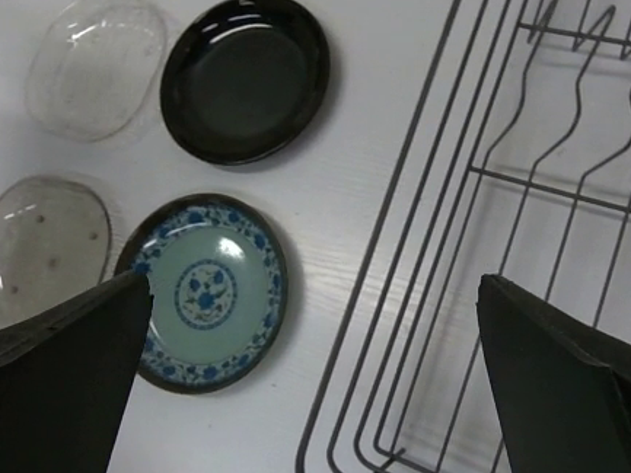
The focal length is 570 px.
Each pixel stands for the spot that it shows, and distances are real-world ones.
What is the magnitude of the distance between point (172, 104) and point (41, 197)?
0.500 feet

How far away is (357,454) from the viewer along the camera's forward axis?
0.380 m

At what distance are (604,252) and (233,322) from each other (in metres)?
0.258

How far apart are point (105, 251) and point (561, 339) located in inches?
17.36

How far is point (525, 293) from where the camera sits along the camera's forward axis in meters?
0.124

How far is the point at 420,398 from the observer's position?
1.239 ft

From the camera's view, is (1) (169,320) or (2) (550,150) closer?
(2) (550,150)

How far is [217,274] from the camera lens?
17.32 inches

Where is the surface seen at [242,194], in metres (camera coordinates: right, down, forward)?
(-0.057, -0.033, 0.450)

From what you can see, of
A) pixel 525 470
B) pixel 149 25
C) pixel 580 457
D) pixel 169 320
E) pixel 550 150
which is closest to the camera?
pixel 580 457

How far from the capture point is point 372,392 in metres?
0.386

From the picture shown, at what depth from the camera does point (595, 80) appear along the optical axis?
1.239 feet

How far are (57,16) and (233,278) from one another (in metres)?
0.337

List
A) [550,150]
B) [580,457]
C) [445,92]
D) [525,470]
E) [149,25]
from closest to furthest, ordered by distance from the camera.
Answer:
[580,457]
[525,470]
[550,150]
[445,92]
[149,25]

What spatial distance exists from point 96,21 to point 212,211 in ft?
0.799

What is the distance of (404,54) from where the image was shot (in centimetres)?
42.9

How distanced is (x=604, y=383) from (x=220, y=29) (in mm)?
462

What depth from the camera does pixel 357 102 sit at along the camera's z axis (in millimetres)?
434

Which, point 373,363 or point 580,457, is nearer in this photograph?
point 580,457

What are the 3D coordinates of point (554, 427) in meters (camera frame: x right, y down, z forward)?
(0.041, 0.033, 0.097)

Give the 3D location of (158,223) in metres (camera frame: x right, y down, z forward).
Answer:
(-0.125, -0.011, 0.458)

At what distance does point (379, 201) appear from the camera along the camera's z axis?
0.413 meters

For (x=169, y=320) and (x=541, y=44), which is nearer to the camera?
(x=541, y=44)
